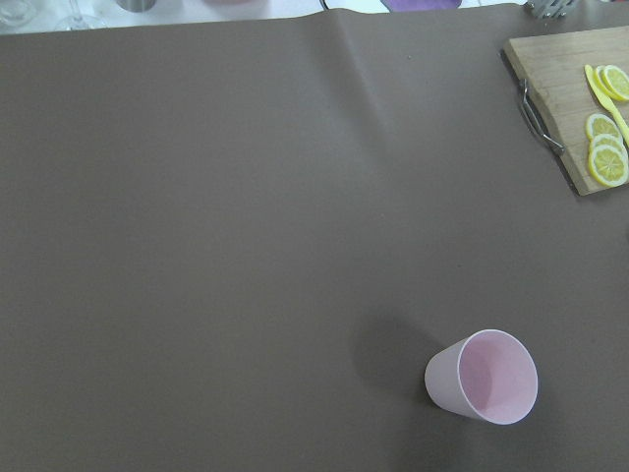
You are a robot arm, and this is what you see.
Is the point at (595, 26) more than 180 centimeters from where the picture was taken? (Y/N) N.
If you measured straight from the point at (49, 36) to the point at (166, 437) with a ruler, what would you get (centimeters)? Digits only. 42.2
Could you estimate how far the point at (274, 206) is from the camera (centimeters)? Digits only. 47.7
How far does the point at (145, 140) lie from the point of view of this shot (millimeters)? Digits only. 468
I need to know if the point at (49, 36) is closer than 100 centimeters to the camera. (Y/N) Y.
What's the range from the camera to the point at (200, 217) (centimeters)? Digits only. 45.4
